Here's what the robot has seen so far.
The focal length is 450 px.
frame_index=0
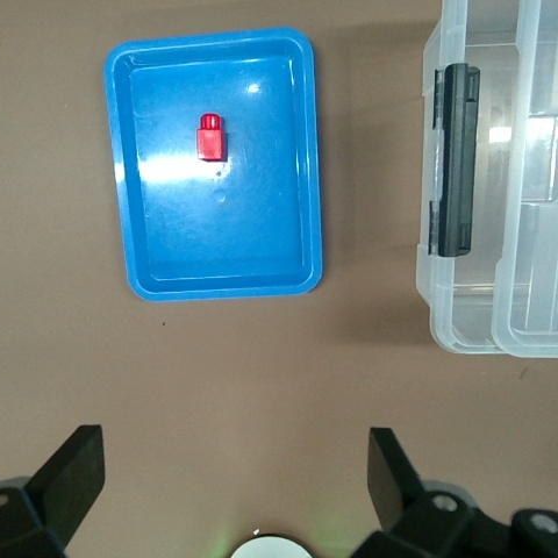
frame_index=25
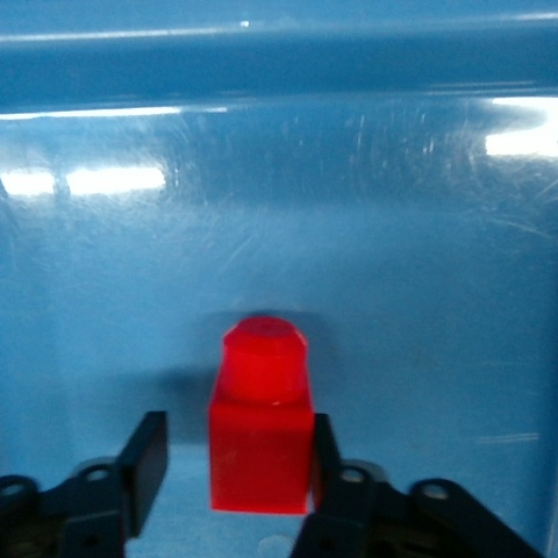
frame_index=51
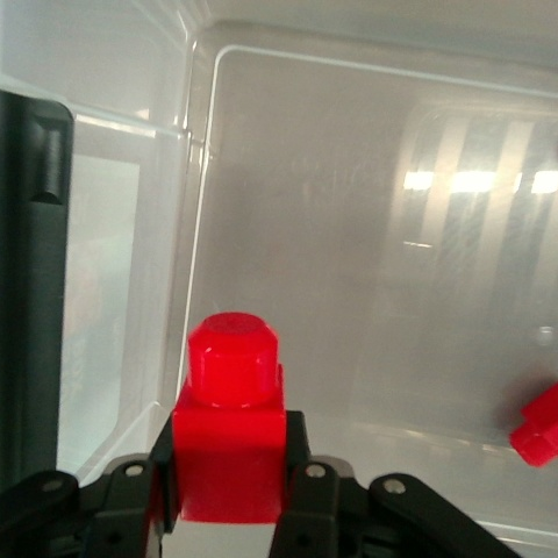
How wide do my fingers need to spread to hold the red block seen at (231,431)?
It's about 31 millimetres across.
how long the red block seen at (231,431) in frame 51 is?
It's 59 millimetres long.
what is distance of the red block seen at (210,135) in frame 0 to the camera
About 563 millimetres.
